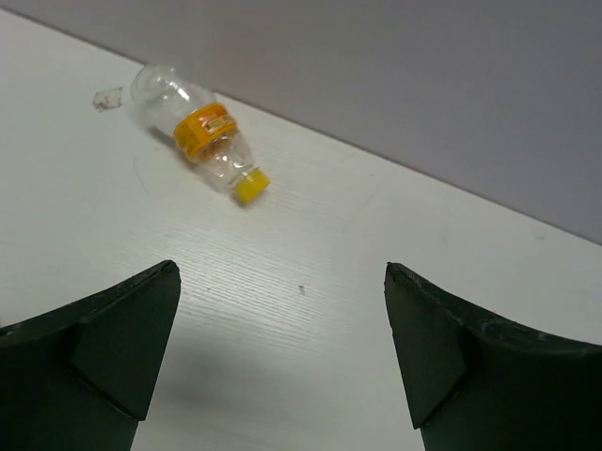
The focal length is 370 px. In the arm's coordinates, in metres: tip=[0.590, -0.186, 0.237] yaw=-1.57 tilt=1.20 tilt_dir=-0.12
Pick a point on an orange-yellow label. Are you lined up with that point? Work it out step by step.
Orange-yellow label: pixel (210, 122)
Going straight down, the gripper lands at: (225, 310)
Gap right in the picture ≈ -0.030 m
Gap up in the picture ≈ 0.154 m
Picture right, in the arm's axes = (cos(yaw), sin(yaw)) = (cos(-1.57), sin(-1.57)) = (0.001, -1.000)
Picture up, in the arm's axes = (-sin(yaw), cos(yaw)) = (1.000, 0.001)
Move = gap right · picture right + gap up · picture up = -0.030 · (0.001, -1.000) + 0.154 · (1.000, 0.001) = (0.154, 0.030) m
Target = tip + move = (0.590, -0.186) + (0.154, 0.030) = (0.744, -0.156) m
Distance to move = √(0.154² + 0.030²) = 0.157 m
Lined up (within 0.02 m)? 0.157 ≥ 0.02, so no
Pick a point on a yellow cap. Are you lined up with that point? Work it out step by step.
Yellow cap: pixel (254, 183)
Going straight down, the gripper lands at: (225, 310)
Gap right in the picture ≈ 0.014 m
Gap up in the picture ≈ 0.110 m
Picture right, in the arm's axes = (cos(yaw), sin(yaw)) = (cos(-1.57), sin(-1.57)) = (0.001, -1.000)
Picture up, in the arm's axes = (-sin(yaw), cos(yaw)) = (1.000, 0.001)
Move = gap right · picture right + gap up · picture up = 0.014 · (0.001, -1.000) + 0.110 · (1.000, 0.001) = (0.110, -0.014) m
Target = tip + move = (0.590, -0.186) + (0.110, -0.014) = (0.700, -0.200) m
Distance to move = √(0.110² + (-0.014)²) = 0.111 m
Lined up (within 0.02 m)? 0.111 ≥ 0.02, so no
